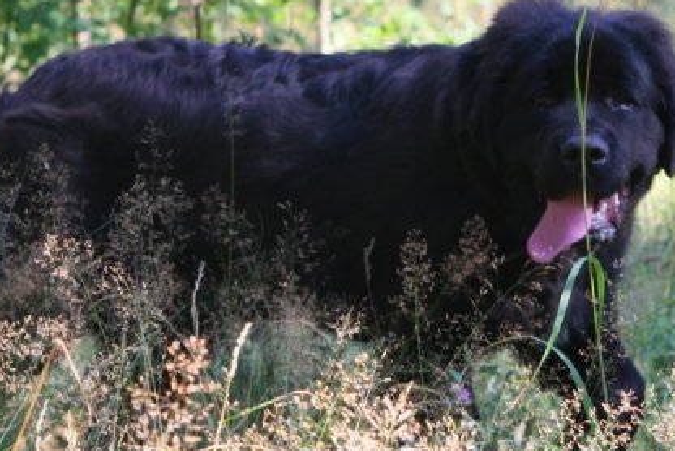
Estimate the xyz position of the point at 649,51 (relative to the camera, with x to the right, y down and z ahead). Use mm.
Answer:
(882, -492, 7526)

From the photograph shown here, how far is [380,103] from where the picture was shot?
7.96 meters

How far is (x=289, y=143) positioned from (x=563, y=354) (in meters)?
1.32

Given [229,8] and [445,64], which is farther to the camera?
[229,8]

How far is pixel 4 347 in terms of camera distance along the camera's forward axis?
22.1ft

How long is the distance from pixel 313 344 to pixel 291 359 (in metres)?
0.22

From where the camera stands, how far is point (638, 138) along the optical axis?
7331mm

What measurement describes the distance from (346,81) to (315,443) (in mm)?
2153

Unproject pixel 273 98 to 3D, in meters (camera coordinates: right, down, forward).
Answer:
(-0.20, -0.39, 8.22)

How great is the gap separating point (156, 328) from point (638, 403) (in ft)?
4.62

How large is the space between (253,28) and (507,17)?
5520 mm

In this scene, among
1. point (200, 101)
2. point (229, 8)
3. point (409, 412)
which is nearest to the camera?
point (409, 412)

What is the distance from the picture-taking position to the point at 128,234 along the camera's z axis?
7.65m

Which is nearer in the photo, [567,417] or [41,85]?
[567,417]

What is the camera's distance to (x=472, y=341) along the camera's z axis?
7.26 m

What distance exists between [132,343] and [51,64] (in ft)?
4.37

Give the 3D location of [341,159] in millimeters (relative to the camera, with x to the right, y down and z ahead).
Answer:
(12, -196, 7945)

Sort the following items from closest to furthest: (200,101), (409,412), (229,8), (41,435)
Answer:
(409,412)
(41,435)
(200,101)
(229,8)

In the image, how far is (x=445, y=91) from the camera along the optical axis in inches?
297

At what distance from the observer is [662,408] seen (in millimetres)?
7356

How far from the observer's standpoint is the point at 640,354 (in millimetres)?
9021

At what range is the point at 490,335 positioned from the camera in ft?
24.5

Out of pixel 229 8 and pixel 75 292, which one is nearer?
pixel 75 292
